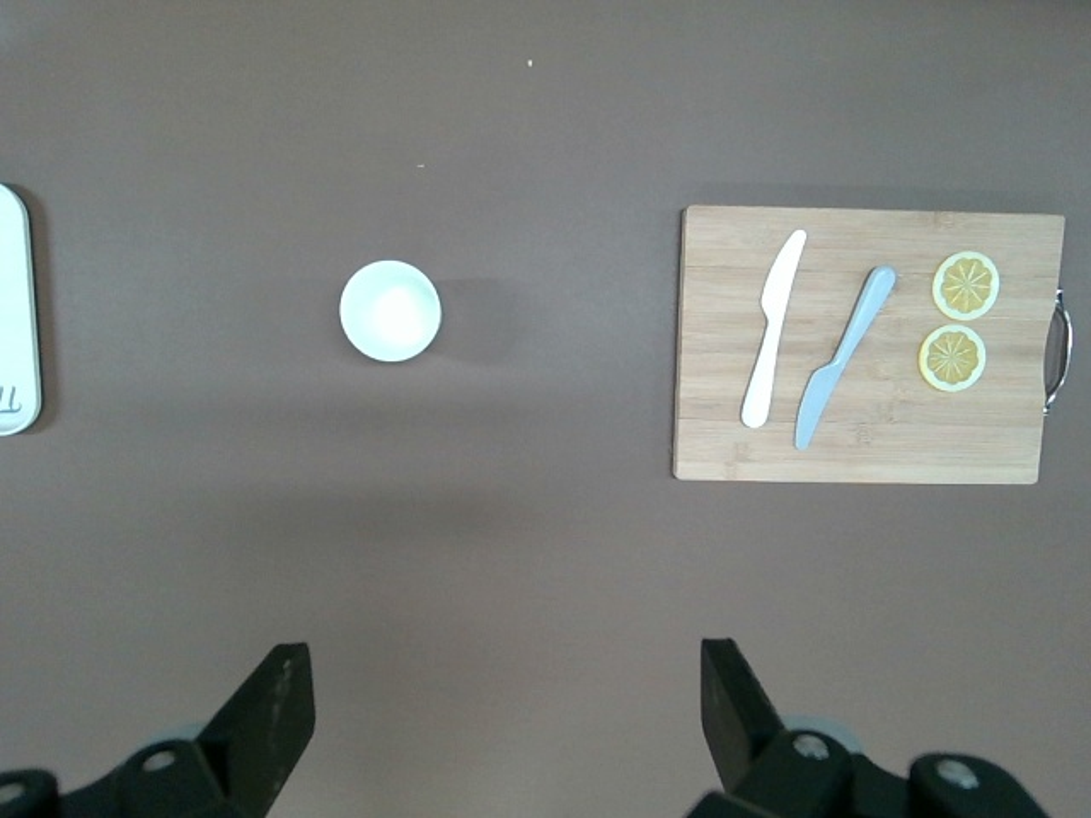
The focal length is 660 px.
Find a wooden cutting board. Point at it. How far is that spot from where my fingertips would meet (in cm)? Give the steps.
Where the fingertips would meet: at (506, 651), depth ≈ 16.4 cm
Wooden cutting board: at (888, 426), depth ≈ 58.6 cm
Forward = object depth - fingertip depth = 58.6 - 16.4 = 42.2 cm
Right of the fingertips ≈ 31.4 cm
Down from the fingertips ≈ -4.6 cm
Straight-line distance = √(forward² + right² + down²) = √(42.2² + 31.4² + (-4.6)²) = 52.8 cm
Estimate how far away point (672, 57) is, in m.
0.559
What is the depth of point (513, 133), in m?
0.566
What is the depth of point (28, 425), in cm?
58.1
